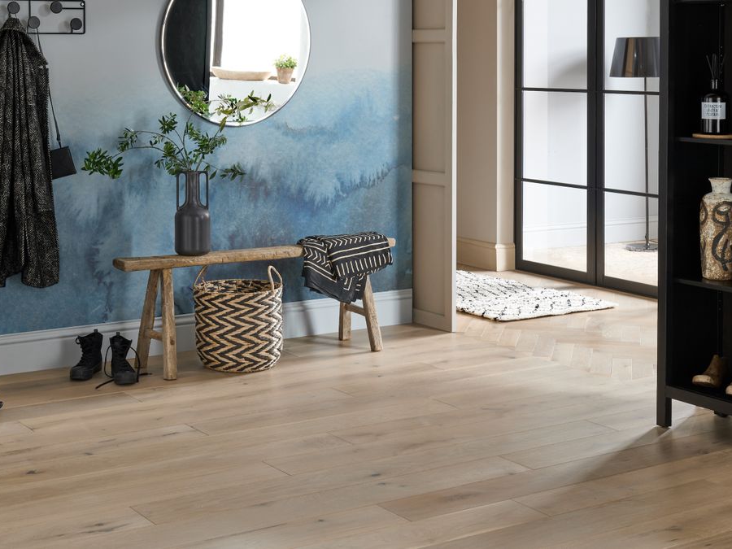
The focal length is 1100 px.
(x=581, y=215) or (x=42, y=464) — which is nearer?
(x=42, y=464)

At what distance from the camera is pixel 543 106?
7007 millimetres

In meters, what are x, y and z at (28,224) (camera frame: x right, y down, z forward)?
(-1.43, -0.21, 4.65)

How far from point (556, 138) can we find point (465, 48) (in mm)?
920

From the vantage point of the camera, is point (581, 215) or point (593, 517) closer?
point (593, 517)

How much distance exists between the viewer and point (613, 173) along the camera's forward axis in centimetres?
661

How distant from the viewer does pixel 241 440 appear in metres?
3.82

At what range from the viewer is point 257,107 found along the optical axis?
5170 mm

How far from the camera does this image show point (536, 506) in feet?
10.4

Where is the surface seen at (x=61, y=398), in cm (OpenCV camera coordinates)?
(-121, 50, 438)

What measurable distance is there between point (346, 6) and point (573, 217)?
7.51ft

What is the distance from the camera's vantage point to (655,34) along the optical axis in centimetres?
625

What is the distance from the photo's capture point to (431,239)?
5.66 m

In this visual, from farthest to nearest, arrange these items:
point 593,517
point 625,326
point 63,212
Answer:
point 625,326, point 63,212, point 593,517

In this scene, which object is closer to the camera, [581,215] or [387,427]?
[387,427]

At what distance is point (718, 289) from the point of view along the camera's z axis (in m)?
3.73

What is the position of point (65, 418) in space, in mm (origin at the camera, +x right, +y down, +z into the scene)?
(-1124, 538, 4107)

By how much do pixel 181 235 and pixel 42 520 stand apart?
185 centimetres

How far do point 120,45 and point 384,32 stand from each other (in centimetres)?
137

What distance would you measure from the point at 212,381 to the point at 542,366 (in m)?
1.45

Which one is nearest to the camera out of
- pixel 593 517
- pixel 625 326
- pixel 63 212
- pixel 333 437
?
pixel 593 517

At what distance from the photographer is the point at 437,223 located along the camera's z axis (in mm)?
5603

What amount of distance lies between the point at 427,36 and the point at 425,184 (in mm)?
741
